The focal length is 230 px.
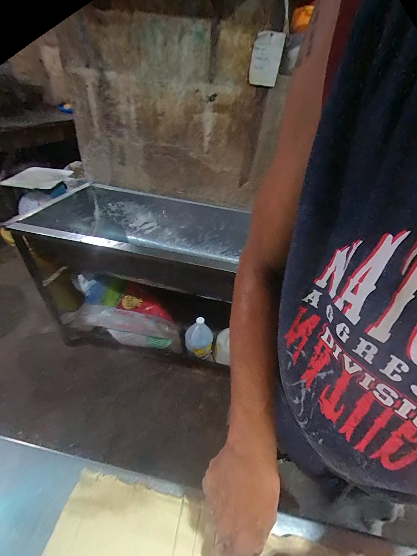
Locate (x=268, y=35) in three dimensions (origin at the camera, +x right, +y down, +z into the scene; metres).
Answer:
(0.199, -0.801, 0.761)

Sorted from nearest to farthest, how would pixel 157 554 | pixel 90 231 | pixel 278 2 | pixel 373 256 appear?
pixel 373 256
pixel 157 554
pixel 278 2
pixel 90 231

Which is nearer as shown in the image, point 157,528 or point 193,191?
point 157,528

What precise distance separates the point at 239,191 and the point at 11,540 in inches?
45.48

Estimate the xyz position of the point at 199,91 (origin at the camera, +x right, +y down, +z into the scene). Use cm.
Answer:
(-3.4, -67.9, 84.3)

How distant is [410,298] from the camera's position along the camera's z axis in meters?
0.16

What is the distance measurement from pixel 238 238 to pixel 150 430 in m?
1.03

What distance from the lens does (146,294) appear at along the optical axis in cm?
125.1

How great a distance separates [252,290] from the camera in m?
0.30

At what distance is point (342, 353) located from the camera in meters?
0.20

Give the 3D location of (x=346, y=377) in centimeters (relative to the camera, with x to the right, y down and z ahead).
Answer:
(12.2, 8.8, 20.5)

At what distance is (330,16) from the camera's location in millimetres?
160

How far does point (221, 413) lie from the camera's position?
117.6 cm

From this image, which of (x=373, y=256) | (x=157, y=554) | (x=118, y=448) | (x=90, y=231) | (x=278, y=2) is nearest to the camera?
(x=373, y=256)

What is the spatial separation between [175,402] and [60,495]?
0.93 metres

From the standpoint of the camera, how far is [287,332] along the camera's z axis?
0.789 feet

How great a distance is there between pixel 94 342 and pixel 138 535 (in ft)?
3.52

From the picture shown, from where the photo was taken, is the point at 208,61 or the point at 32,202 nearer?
the point at 208,61

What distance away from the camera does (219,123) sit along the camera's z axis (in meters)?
0.95

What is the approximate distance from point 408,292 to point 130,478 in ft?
1.34

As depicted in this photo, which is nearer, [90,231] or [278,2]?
[278,2]

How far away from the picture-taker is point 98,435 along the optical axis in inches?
41.50

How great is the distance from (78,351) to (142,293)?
44.6 cm
